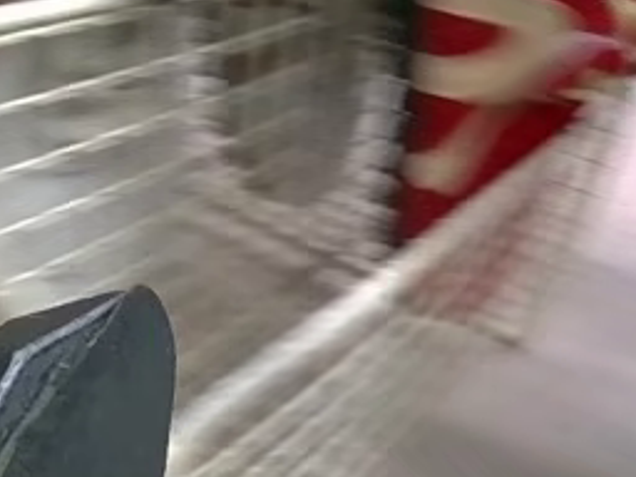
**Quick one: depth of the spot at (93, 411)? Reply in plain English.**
Relative to the camera, the spot at (93, 411) sits at a depth of 7.8 cm.

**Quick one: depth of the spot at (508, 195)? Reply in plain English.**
Relative to the camera, the spot at (508, 195) sits at a depth of 27.9 cm.

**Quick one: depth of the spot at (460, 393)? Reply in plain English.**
Relative to the camera, the spot at (460, 393) sits at a depth of 33.8 cm.

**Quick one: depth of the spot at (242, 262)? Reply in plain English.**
Relative to the camera, the spot at (242, 262) sits at a depth of 37.0 cm.

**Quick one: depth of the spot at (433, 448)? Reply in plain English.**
Relative to the camera, the spot at (433, 448) sits at a depth of 30.9 cm.

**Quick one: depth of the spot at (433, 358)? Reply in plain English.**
Relative to the camera, the spot at (433, 358) sits at a depth of 32.1 cm.

